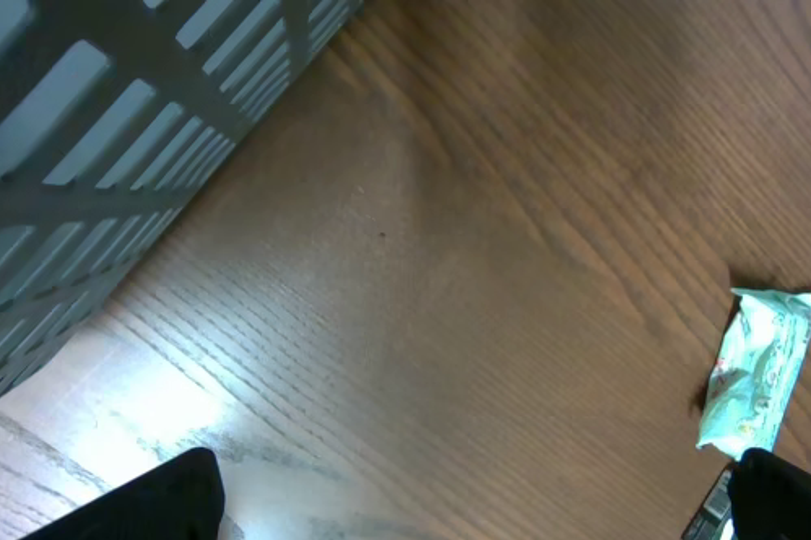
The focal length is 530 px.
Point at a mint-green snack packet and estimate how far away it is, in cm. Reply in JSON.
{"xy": [769, 332], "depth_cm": 33.3}
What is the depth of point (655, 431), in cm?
35.3
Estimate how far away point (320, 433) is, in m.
0.301
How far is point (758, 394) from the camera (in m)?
0.322
